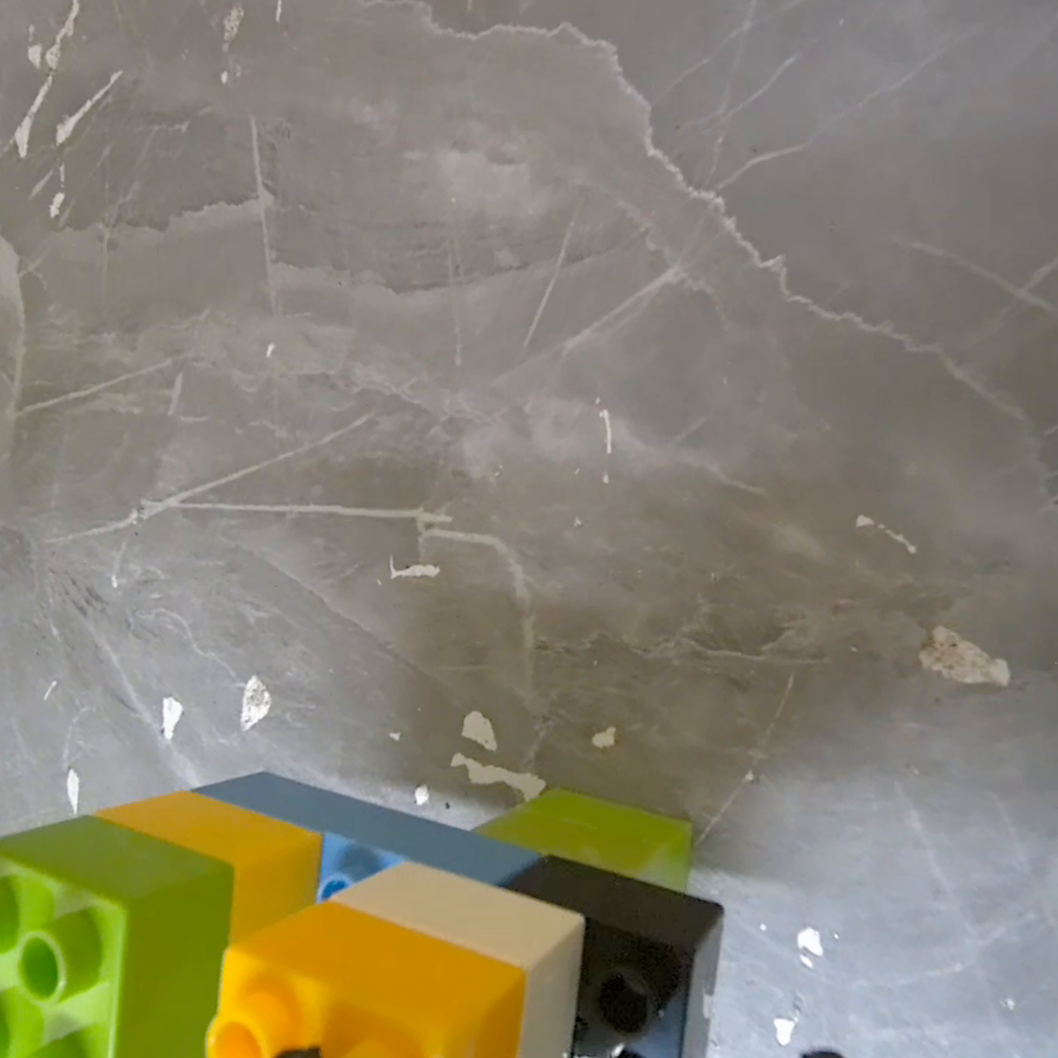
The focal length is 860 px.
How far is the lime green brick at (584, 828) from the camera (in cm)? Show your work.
Physical size ~ 3.5 cm
Edge pixels: (515, 809), (690, 858)
Size in pixels = sqrt((690 - 515)**2 + (858 - 809)**2) = 182 px
Depth = focal length * physical size / size in pixels = 860 * 3.5 / 182 = 16.5 cm
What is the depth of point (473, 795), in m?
0.20
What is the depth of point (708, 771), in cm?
17.6
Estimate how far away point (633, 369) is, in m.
0.18
